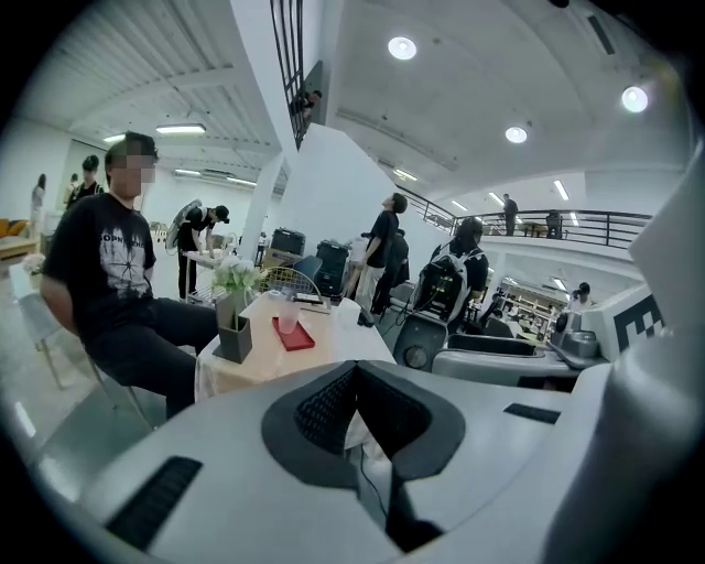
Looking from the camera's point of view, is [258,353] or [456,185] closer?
[258,353]

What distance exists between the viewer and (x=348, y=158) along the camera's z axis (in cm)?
315.4

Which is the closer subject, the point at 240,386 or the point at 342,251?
the point at 240,386

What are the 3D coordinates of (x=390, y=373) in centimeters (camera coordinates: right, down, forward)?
(2.0, 5.2, 8.3)

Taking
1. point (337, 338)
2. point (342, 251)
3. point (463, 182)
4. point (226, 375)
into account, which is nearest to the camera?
point (226, 375)

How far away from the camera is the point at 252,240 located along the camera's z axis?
2390 mm

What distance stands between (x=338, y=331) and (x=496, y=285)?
4903 mm

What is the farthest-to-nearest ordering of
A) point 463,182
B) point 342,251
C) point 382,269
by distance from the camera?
point 463,182
point 342,251
point 382,269

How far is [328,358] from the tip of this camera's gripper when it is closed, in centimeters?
44.8

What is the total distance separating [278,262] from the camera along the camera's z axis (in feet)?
8.189

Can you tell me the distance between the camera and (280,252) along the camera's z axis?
8.233 feet

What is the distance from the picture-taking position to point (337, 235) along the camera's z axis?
131.27 inches

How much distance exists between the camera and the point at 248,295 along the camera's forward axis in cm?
96.7

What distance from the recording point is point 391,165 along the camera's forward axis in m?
4.773

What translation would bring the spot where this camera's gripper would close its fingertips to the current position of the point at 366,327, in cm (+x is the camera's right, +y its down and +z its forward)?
(5.4, 18.3, 69.9)

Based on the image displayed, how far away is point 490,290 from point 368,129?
600.4 cm

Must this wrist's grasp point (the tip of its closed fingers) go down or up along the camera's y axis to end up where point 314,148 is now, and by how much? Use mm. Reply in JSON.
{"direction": "up", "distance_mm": 2893}

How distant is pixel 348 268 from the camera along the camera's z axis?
3.201 metres

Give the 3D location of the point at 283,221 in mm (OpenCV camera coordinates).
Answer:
(-1397, -1169, 3068)

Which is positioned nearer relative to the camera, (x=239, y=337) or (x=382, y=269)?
(x=239, y=337)

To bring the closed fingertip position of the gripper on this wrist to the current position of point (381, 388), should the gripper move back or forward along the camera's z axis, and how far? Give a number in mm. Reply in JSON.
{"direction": "back", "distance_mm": 32}

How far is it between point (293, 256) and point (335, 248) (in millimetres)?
753

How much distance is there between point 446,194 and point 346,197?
3.910 metres

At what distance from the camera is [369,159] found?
327.9cm

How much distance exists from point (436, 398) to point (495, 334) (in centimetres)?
212.8

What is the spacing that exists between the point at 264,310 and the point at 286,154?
122.72 inches

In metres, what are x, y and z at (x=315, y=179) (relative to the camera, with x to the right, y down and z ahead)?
(-0.788, -2.100, 3.076)
